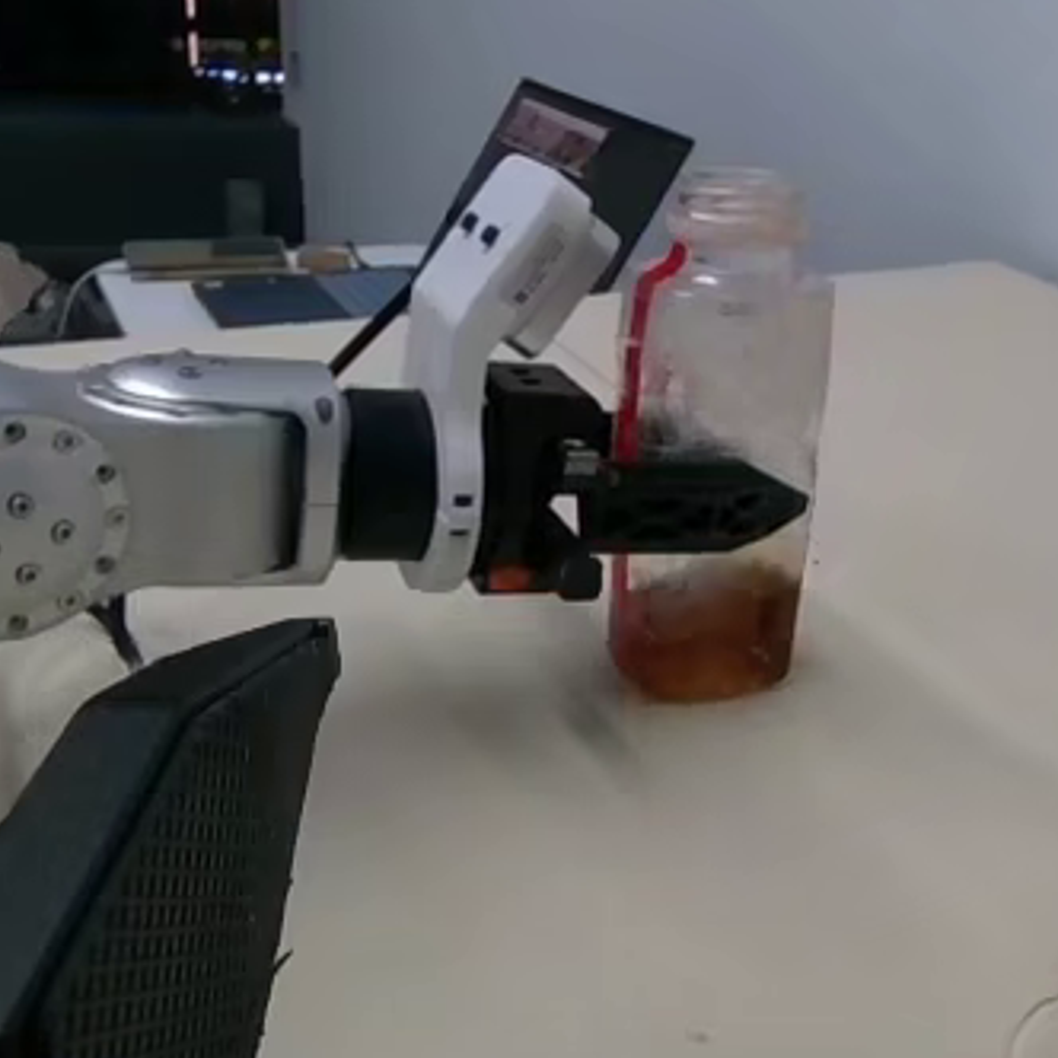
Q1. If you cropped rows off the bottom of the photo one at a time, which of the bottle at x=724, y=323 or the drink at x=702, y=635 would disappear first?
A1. The drink

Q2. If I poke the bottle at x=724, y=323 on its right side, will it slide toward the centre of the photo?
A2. Yes

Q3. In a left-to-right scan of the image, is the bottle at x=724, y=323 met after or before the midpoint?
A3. After

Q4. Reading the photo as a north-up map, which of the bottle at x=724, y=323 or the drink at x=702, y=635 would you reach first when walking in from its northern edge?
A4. The bottle

